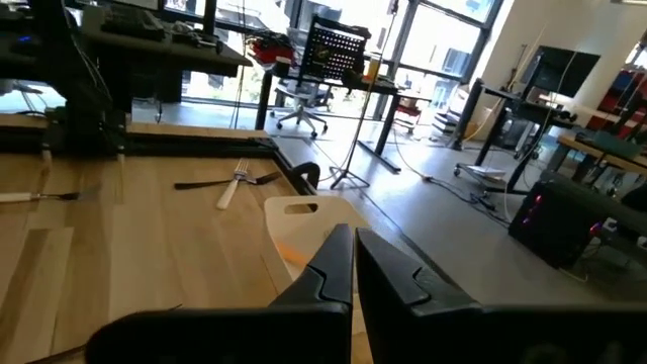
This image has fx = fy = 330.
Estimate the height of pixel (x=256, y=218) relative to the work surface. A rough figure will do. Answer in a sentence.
It's 0 centimeters up.
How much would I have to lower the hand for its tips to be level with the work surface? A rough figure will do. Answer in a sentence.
The drop is 27 centimeters.
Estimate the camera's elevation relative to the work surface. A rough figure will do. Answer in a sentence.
It's 33 centimeters up.
